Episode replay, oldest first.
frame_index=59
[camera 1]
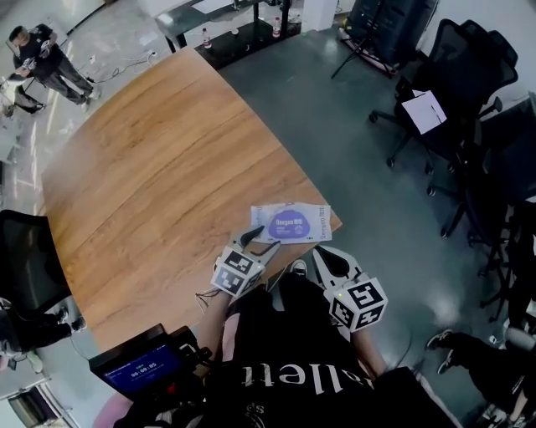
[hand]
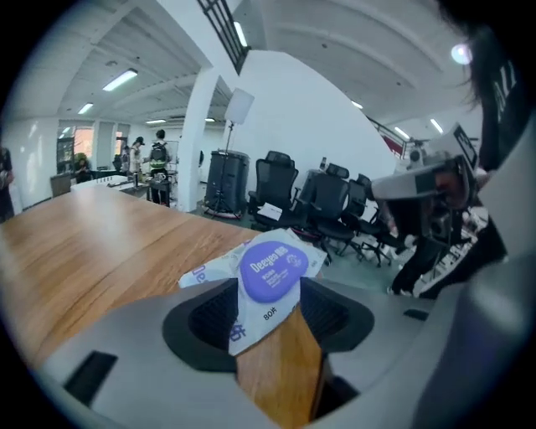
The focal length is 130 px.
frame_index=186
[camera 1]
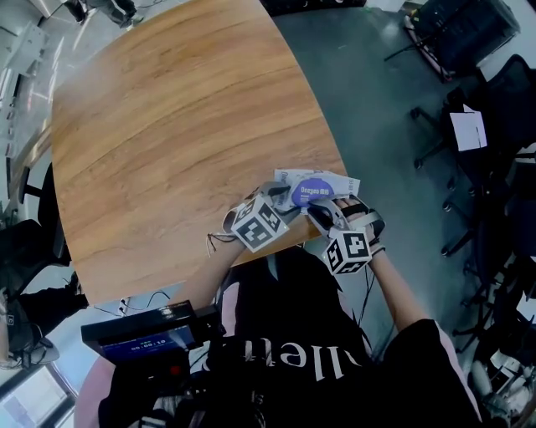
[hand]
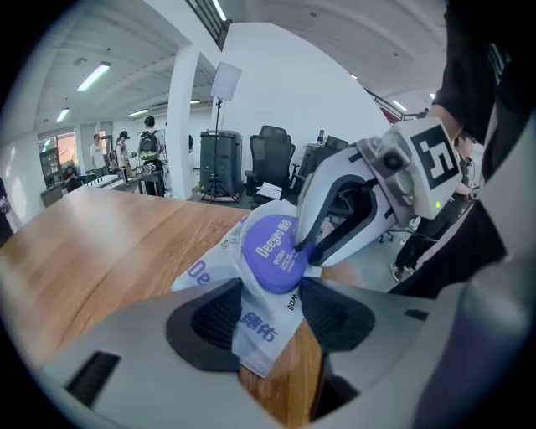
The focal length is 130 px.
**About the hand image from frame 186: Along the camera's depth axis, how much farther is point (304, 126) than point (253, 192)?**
2.1 ft

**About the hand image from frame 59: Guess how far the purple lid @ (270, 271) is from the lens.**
0.5 ft

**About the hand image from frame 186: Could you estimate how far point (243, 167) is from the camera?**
7.2 ft

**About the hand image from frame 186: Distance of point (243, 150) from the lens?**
6.8 ft

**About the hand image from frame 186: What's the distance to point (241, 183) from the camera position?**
7.0 ft

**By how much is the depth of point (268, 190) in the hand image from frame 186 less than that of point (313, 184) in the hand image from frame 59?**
1.4 ft

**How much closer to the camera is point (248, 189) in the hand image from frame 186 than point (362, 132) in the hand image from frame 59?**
2.2 ft

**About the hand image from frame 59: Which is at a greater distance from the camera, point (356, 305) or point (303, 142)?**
Point (303, 142)

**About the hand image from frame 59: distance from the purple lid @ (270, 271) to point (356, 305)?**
0.4 ft

